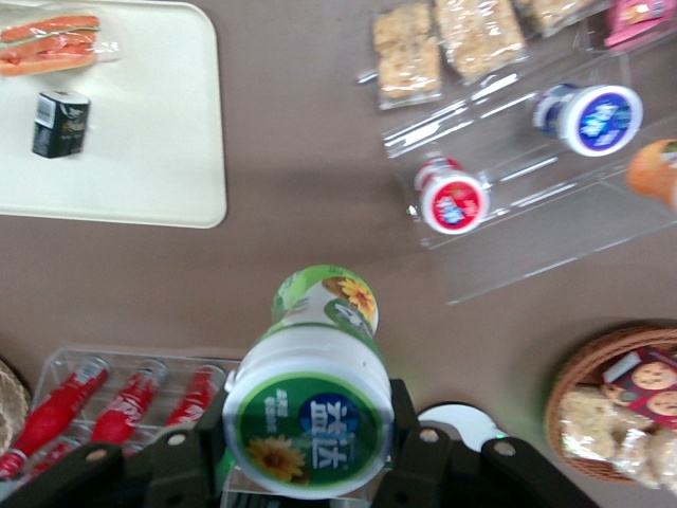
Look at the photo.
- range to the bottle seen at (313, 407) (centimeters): 12.1
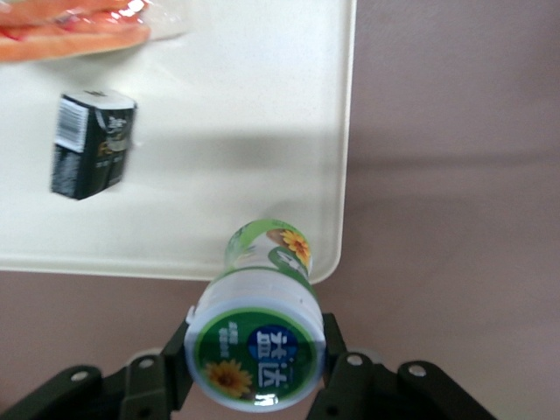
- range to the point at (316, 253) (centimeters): 30.3
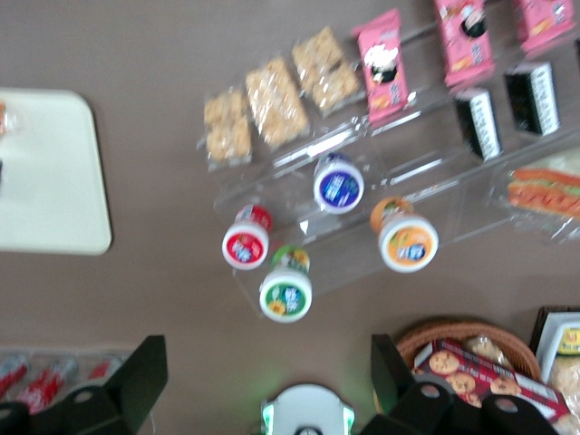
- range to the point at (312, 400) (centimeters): 68.7
